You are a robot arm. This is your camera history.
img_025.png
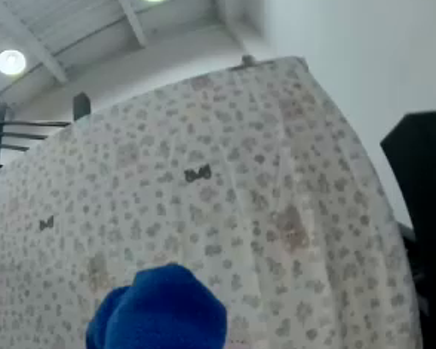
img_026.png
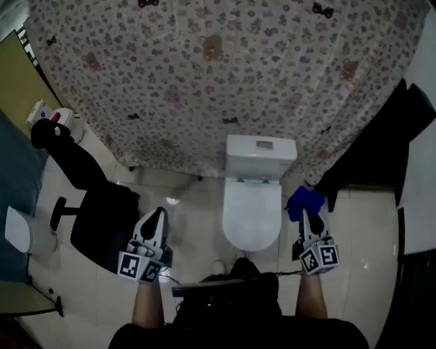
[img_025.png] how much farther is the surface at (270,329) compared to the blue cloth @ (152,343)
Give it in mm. 480 millimeters
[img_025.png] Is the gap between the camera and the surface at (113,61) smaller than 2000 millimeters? nope
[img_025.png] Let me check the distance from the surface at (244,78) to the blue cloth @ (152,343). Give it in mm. 961 millimeters
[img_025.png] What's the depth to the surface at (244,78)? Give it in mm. 918 millimeters
